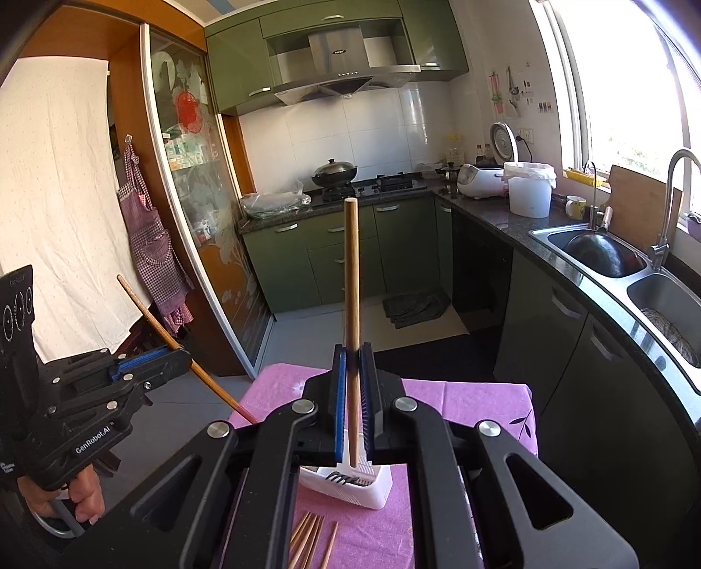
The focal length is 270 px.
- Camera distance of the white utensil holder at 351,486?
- About 22.2cm
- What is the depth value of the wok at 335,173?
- About 164.8cm
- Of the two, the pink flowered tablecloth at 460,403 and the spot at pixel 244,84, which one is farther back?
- The spot at pixel 244,84
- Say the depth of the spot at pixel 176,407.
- About 140.2cm
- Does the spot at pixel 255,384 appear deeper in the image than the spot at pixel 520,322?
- No
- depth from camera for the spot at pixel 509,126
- About 122.8cm
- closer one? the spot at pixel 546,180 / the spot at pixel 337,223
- The spot at pixel 546,180
